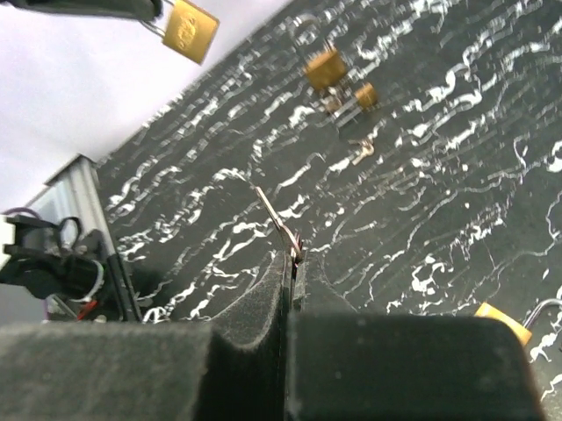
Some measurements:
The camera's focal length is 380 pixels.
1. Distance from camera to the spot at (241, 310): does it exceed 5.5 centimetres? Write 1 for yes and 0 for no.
1
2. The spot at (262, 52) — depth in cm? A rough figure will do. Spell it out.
sixty-nine centimetres
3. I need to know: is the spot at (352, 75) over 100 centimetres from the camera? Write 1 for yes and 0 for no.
0
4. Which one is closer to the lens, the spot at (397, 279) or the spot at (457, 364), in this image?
the spot at (457, 364)
